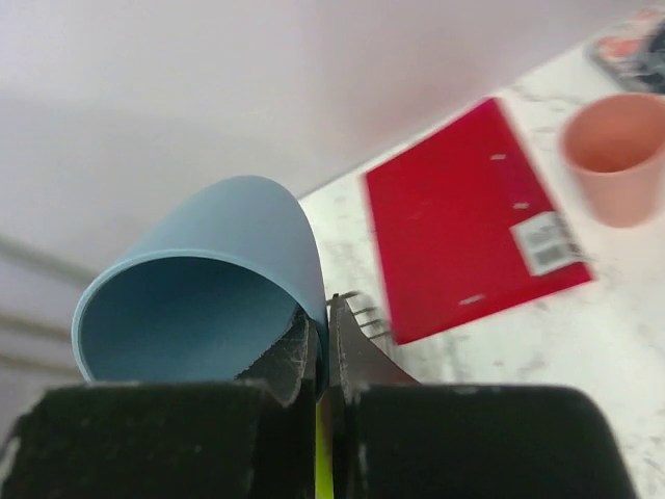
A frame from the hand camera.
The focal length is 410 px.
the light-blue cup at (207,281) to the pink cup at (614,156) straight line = 43cm
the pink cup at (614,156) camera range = 42cm
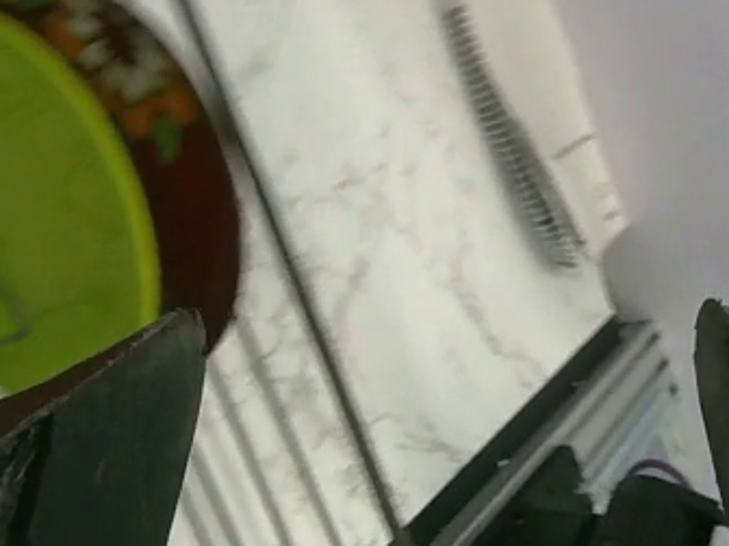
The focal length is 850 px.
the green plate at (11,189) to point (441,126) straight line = 38cm
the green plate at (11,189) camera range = 30cm
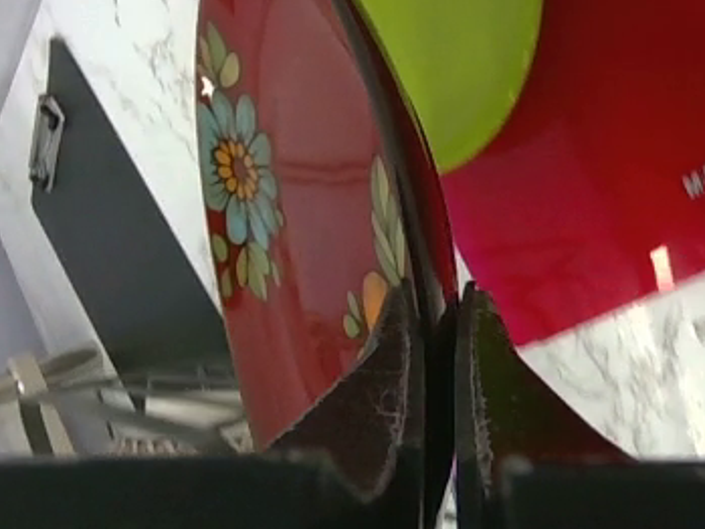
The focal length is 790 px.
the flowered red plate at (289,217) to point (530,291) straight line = 11cm
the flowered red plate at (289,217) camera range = 21cm
